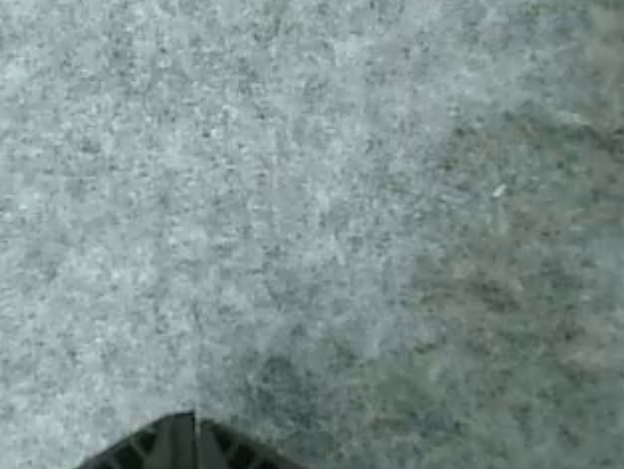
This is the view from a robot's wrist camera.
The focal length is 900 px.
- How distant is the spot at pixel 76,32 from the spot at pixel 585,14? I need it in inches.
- 3.7 in
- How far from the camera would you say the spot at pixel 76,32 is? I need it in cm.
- 17.3 cm
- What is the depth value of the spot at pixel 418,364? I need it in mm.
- 151 mm
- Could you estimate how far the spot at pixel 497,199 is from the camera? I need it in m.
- 0.158 m
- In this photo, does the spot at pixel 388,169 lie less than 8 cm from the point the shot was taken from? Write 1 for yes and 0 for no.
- 0
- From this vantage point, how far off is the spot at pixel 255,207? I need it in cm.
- 16.1 cm
